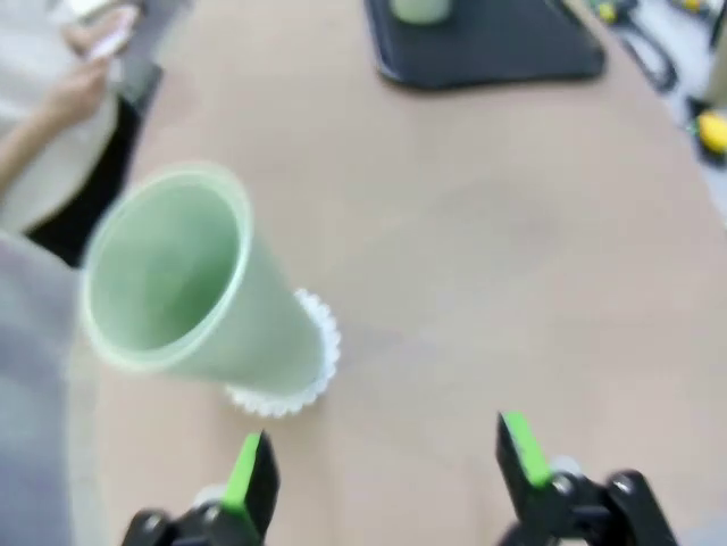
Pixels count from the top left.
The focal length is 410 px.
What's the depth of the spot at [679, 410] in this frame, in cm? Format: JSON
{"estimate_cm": 23.4}
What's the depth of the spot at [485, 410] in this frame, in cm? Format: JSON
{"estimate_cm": 26.5}
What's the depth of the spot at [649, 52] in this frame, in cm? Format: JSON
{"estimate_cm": 56.1}
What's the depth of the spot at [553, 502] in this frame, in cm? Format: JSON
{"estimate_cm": 8.0}
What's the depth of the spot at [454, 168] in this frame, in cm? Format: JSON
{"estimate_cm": 34.0}
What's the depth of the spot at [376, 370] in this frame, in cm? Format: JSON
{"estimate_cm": 28.8}
